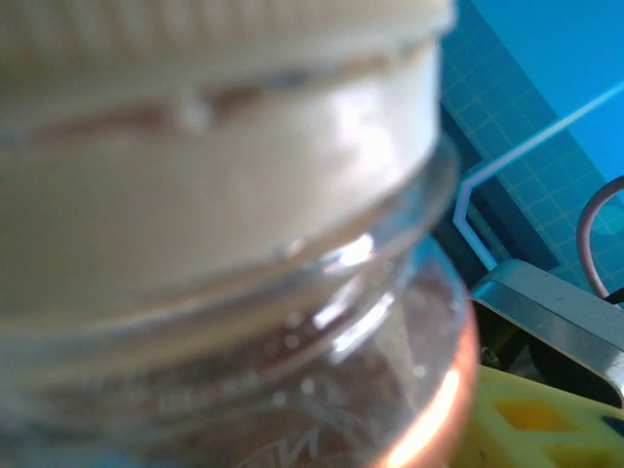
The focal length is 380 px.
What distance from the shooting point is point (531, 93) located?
0.528 metres

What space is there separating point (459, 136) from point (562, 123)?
5.33 inches

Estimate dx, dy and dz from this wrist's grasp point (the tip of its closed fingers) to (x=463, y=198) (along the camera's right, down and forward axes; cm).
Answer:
(24.5, -9.1, 52.1)

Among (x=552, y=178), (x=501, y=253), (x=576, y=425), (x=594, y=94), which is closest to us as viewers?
(x=576, y=425)

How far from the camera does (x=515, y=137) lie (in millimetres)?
554

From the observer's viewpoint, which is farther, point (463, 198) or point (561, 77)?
point (463, 198)

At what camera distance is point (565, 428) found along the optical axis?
6.0 centimetres

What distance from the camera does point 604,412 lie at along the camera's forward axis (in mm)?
61

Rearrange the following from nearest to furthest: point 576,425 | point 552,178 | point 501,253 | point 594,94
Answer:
1. point 576,425
2. point 594,94
3. point 552,178
4. point 501,253

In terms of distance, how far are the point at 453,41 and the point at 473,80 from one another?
64 mm

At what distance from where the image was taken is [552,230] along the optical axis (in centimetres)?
56.9

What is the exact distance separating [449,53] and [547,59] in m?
0.129

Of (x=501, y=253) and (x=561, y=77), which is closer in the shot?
(x=561, y=77)

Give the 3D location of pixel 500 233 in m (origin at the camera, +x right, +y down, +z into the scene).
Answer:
(0.302, 0.000, 0.605)

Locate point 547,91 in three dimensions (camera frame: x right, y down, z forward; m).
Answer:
(0.325, -0.196, 0.519)

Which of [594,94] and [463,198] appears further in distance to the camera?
[463,198]

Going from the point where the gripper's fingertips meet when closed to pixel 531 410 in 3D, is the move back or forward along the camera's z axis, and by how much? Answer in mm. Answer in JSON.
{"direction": "back", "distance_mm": 24}

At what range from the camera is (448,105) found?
0.585 m

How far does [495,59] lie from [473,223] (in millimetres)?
246

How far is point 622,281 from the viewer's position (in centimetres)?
52.0

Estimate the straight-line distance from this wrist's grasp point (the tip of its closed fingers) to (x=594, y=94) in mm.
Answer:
589

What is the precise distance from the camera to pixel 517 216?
1.923ft

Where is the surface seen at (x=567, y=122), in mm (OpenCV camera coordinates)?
(354, -154, 519)

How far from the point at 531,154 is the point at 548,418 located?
1.901ft

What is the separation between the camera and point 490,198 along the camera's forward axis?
59.6 cm

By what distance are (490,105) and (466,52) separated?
86 millimetres
